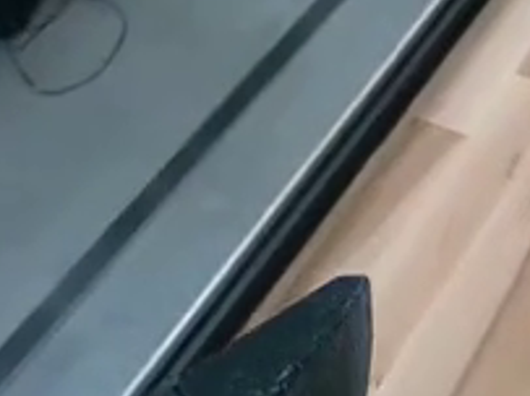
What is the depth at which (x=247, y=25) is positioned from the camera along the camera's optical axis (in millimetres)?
2098

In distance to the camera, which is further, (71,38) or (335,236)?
(71,38)

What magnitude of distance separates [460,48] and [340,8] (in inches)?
57.30

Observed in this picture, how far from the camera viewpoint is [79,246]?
6.250 ft

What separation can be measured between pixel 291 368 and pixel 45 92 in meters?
2.281

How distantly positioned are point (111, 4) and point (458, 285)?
208.3 centimetres

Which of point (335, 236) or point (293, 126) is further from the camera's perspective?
point (293, 126)

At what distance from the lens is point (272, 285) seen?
1.701 feet

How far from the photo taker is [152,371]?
19.88 inches

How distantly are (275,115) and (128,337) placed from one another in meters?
0.535

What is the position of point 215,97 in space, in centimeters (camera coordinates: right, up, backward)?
(-10.2, 22.7, -198.5)

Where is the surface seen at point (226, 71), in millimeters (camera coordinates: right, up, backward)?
(-81, 293, -2026)

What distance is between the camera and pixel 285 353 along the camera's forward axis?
3.29 inches

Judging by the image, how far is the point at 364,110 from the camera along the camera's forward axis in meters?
0.550

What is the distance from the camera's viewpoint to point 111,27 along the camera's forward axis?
233.4 centimetres

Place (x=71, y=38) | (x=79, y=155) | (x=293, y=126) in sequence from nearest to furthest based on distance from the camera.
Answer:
(x=293, y=126), (x=79, y=155), (x=71, y=38)

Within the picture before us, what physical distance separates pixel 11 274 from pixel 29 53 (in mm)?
718

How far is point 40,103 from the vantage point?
7.448 feet

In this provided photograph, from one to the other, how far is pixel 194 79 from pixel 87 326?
0.625m

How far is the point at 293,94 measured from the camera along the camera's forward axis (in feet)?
6.149

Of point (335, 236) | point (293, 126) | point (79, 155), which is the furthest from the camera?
point (79, 155)

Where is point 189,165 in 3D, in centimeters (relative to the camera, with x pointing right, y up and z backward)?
(-14.9, 7.1, -189.7)

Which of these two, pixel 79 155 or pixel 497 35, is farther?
pixel 79 155
